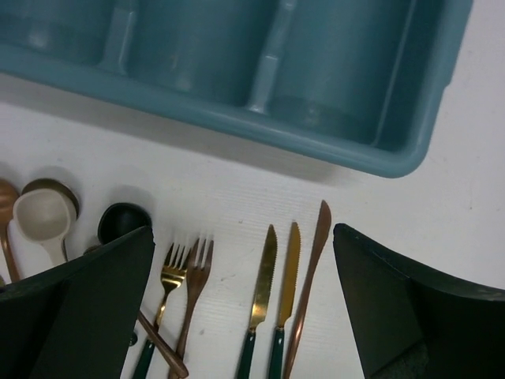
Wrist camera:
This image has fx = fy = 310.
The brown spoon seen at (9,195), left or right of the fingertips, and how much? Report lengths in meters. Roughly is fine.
0.21 m to the left, more or less.

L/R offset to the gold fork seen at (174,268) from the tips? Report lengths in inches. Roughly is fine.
Something like 3 in to the left.

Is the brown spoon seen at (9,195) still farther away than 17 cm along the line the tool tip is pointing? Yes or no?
no

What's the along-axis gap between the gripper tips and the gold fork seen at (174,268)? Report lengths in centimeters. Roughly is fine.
Around 6 cm forward.

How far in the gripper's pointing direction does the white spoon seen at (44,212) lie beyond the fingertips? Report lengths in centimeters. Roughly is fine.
The white spoon seen at (44,212): 9 cm.

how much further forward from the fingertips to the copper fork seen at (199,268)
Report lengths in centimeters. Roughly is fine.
Close to 6 cm.

